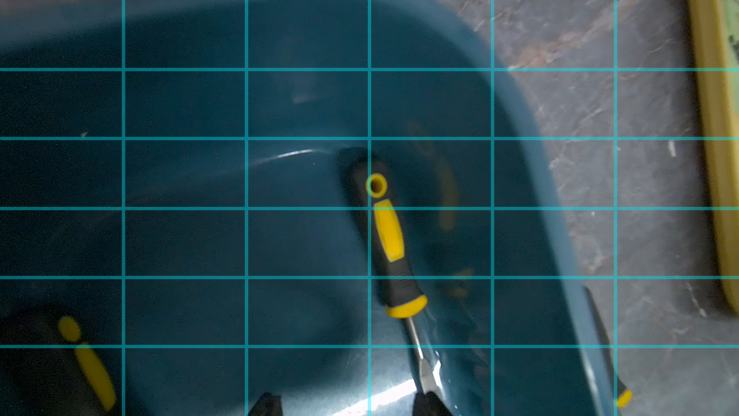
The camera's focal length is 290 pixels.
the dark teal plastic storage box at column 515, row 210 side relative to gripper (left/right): right
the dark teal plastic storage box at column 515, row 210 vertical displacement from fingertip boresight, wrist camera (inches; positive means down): -2.4
